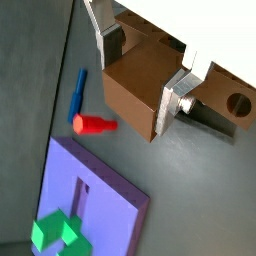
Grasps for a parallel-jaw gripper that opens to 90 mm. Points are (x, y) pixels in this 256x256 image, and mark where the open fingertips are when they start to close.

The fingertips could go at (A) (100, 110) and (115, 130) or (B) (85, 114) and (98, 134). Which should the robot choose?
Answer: B

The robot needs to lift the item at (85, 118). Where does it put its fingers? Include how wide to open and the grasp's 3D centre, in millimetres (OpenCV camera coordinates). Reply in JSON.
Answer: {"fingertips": [[91, 141], [92, 107]], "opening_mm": 44, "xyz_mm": [-57, -6, 269]}

